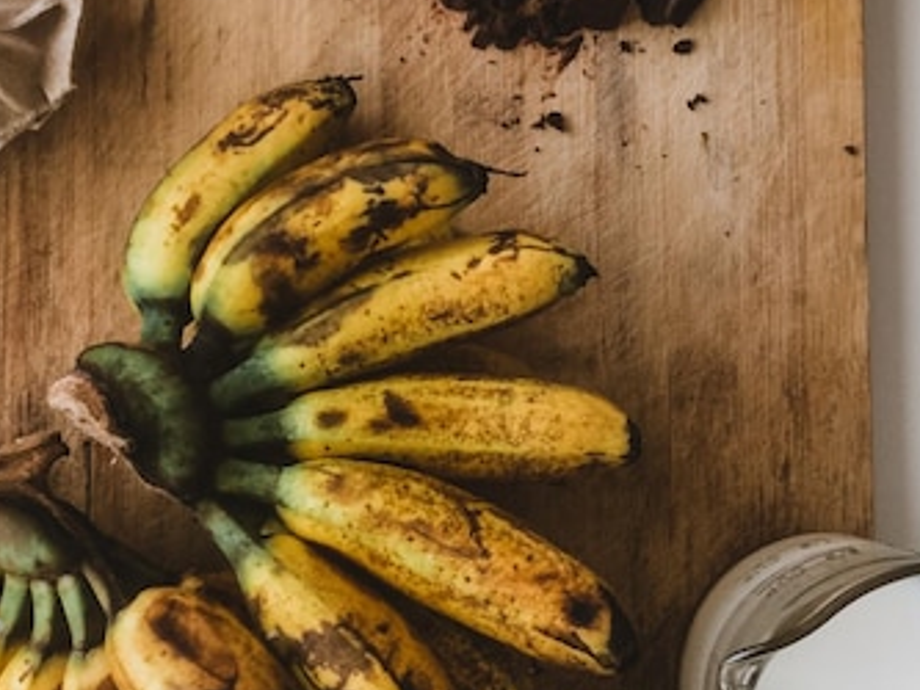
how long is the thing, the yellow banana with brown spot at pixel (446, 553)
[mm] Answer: Around 101 mm long.
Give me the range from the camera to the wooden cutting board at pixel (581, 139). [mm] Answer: 599 mm from the camera.
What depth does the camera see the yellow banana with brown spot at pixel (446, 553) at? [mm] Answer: About 518 mm from the camera.
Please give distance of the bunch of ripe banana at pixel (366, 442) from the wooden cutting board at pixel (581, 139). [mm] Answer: approx 112 mm
